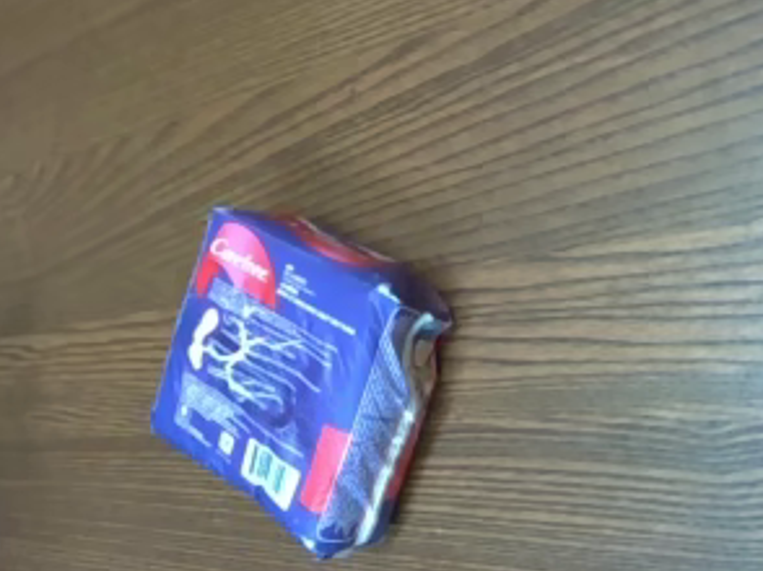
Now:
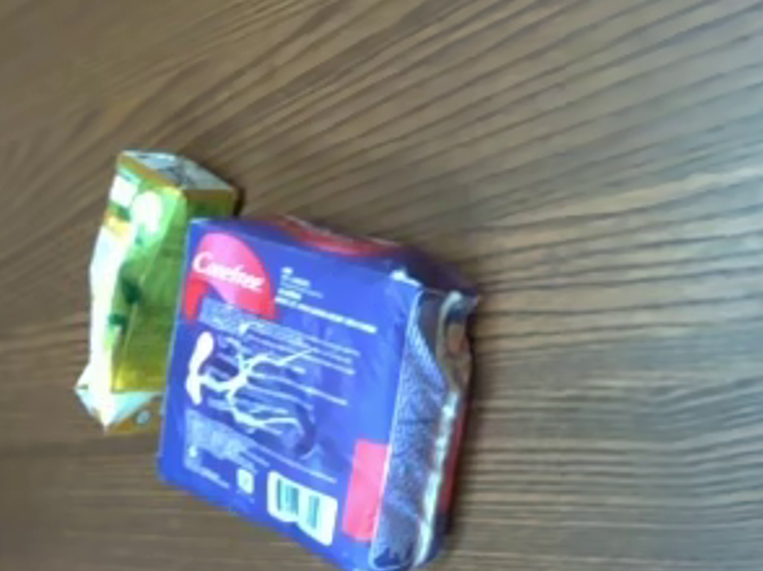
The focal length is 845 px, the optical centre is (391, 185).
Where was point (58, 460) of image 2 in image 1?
[108, 452]
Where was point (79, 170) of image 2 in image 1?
[156, 176]
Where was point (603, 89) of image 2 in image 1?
[675, 134]
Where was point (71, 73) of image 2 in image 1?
[157, 85]
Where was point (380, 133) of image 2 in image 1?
[454, 161]
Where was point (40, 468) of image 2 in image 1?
[90, 459]
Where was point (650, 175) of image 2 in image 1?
[715, 218]
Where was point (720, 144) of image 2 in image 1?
out of view
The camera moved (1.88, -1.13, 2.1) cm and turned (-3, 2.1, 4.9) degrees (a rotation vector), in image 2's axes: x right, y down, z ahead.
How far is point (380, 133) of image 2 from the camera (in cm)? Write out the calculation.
Same point in image 1: (454, 161)
Lens distortion: small
Without the rotation = (454, 161) rotated by (3, -2.1, -4.9) degrees = (419, 113)
Disparity in x = 419 - 380 = 39 px
Pixels from centre = 419 - 391 = 28 px
Depth = (focal length * move right - pixels from centre * move ahead) / disparity = (845 * 1.88 - 28 * 2.1) / 39 = (1588.6 - 58.8) / 39 = 1529.8 / 39 = 39.2 cm
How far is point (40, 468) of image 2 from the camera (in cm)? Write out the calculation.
Same point in image 1: (90, 459)
Lens distortion: small
Without the rotation = (90, 459) rotated by (3, -2.1, -4.9) degrees = (83, 440)
Disparity in x = 83 - 40 = 43 px
Pixels from centre = 83 - 391 = -308 px
Depth = (focal length * move right - pixels from centre * move ahead) / disparity = (845 * 1.88 - (-308) * 2.1) / 43 = (1588.6 - (-646.8)) / 43 = 2235.4 / 43 = 52.0 cm
